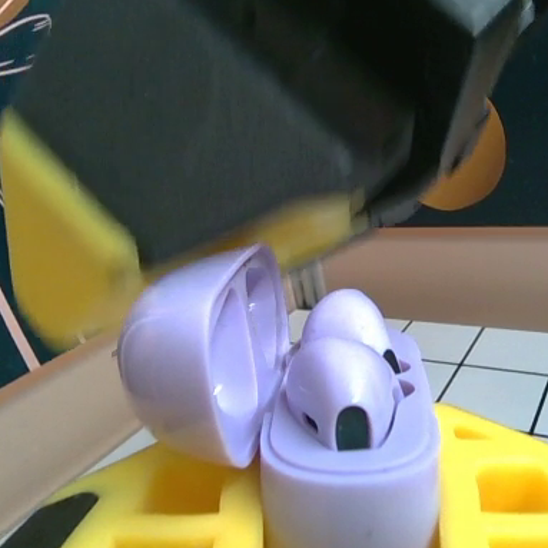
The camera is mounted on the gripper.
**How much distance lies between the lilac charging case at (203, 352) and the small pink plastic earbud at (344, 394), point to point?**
Roughly 0.016 metres.

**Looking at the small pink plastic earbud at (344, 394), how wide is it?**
It measures about 0.014 metres.

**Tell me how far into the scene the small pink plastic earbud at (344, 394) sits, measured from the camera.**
Looks like 0.062 metres.

